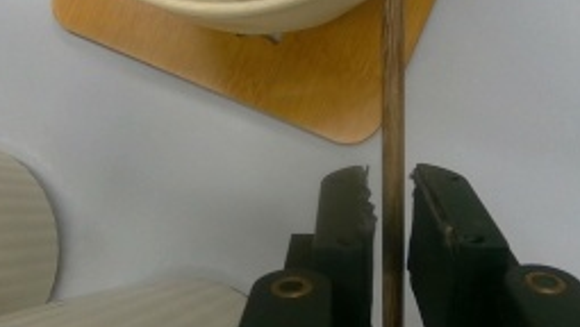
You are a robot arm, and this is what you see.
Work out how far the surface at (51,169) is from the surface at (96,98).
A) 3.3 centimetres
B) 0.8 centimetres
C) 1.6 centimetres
A) 3.3 centimetres
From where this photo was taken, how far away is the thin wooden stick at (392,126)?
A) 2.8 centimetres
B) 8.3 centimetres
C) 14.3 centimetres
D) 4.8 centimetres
B) 8.3 centimetres
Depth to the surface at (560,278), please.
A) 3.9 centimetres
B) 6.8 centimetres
B) 6.8 centimetres
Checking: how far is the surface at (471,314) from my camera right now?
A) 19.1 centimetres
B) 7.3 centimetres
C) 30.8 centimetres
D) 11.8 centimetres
B) 7.3 centimetres
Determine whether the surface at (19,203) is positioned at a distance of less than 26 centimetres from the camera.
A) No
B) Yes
B) Yes
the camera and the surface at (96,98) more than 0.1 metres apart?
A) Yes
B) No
A) Yes
